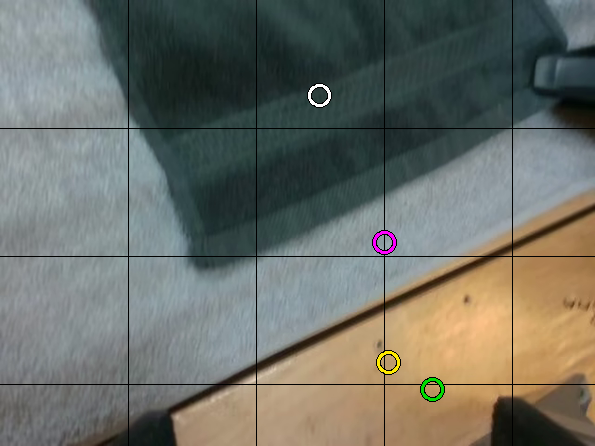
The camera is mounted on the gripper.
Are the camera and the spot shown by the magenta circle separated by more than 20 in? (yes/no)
no
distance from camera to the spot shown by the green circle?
14.5 in
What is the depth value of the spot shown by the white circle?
13.6 in
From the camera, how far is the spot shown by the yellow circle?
14.0 in
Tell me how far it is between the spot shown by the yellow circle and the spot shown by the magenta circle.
3.0 in
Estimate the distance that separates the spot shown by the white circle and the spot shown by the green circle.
7.9 in
